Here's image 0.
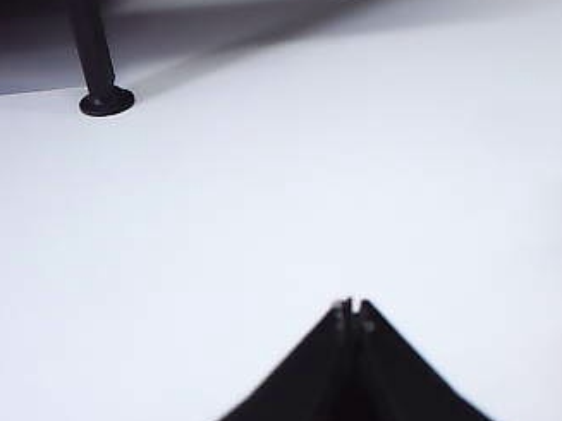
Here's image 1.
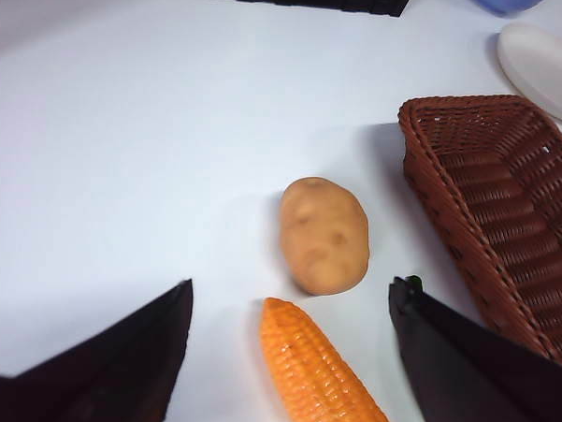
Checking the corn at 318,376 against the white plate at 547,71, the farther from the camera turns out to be the white plate.
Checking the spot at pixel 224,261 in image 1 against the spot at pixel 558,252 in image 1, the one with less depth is the spot at pixel 224,261 in image 1.
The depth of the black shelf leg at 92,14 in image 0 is 0.391 m.
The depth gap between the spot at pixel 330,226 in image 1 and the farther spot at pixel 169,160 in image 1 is 0.066 m.
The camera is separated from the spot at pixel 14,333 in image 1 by 0.252 m.
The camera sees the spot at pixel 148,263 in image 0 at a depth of 0.318 m.
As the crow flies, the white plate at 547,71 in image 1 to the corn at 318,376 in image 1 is 0.627 m.
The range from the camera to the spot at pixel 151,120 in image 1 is 0.363 m.
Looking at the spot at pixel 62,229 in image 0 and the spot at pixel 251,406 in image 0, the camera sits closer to the spot at pixel 251,406 in image 0.
